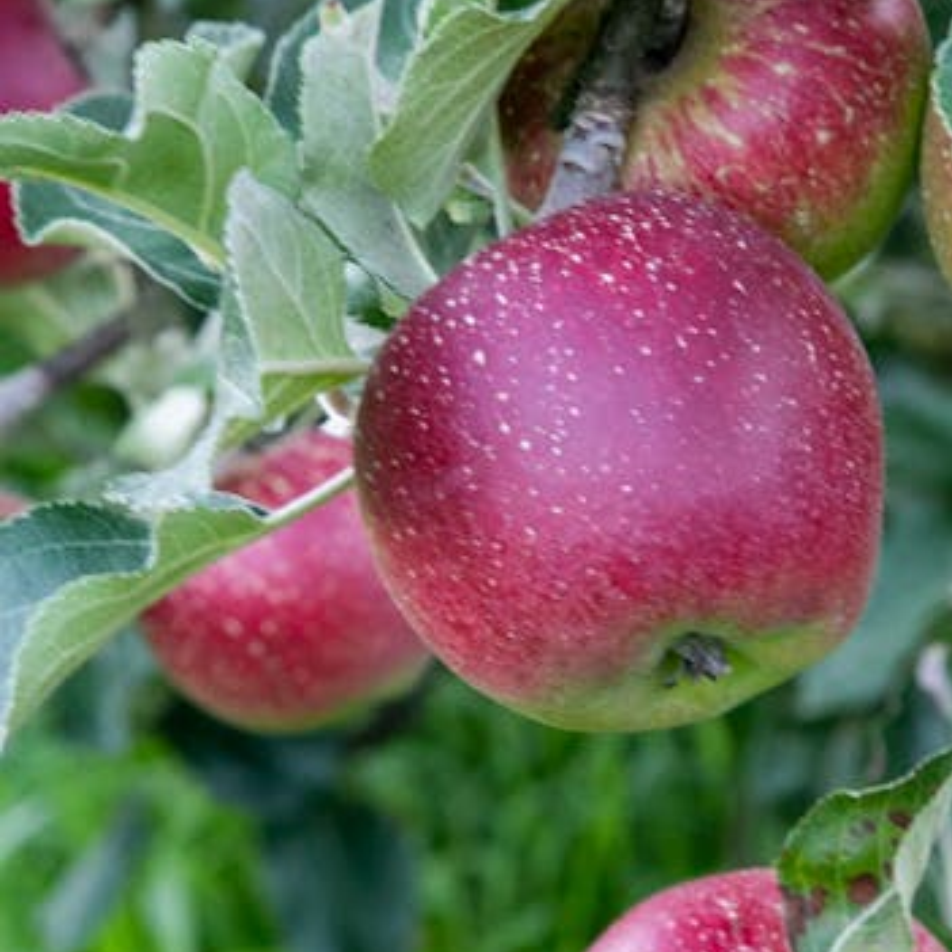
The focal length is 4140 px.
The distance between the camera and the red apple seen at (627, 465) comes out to 568 mm.
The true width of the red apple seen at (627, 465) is 75 mm.
